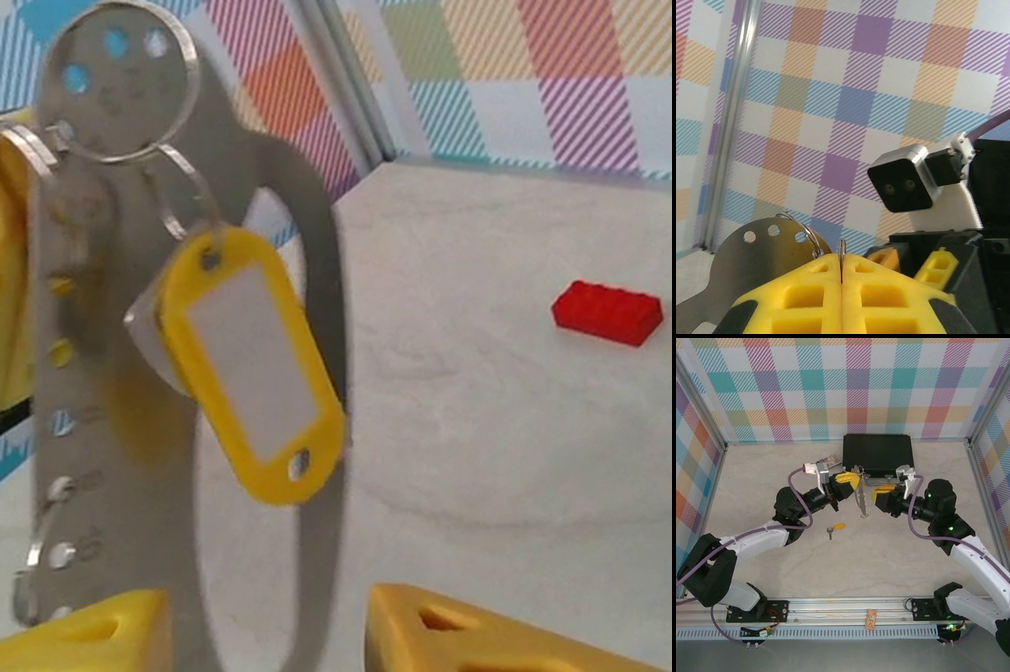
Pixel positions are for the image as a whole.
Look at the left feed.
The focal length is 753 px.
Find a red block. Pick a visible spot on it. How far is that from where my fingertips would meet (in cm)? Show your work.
Where the fingertips would meet: at (266, 629), depth ≈ 9.3 cm
Red block: at (607, 310), depth ≈ 50.6 cm
Forward = object depth - fingertip depth = 50.6 - 9.3 = 41.3 cm
Right of the fingertips ≈ 23.8 cm
Down from the fingertips ≈ -6.0 cm
Straight-line distance = √(forward² + right² + down²) = √(41.3² + 23.8² + (-6.0)²) = 48.0 cm
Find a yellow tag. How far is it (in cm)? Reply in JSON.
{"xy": [235, 364], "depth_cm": 12.1}
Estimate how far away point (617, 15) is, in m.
0.58
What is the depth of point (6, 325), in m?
0.12
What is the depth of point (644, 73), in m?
0.60
